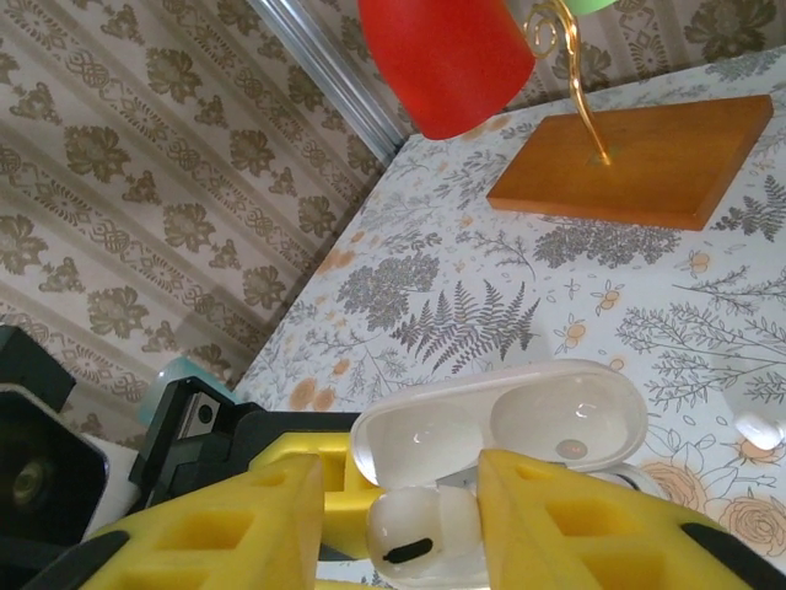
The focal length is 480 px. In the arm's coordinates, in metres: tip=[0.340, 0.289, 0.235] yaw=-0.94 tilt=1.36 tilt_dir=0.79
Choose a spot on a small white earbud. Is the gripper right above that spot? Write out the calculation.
Small white earbud: at (421, 527)
Spot straight below the gripper: (415, 486)
Offset right in the image: about 0.000 m
Offset up in the image: about -0.008 m
Image right, in the arm's axes = (cos(yaw), sin(yaw)) = (cos(-0.94), sin(-0.94)) = (0.590, -0.808)
Image up, in the arm's axes = (-sin(yaw), cos(yaw)) = (0.808, 0.590)
Move = offset right * image right + offset up * image up = 0.000 * (0.590, -0.808) + (-0.008) * (0.808, 0.590) = (-0.006, -0.005) m
New position = tip + move = (0.340, 0.289) + (-0.006, -0.005) = (0.334, 0.284) m
Distance to move = sqrt((-0.006)^2 + (-0.005)^2) = 0.008 m
Lined up (within 0.02 m)? 0.008 < 0.02, so yes
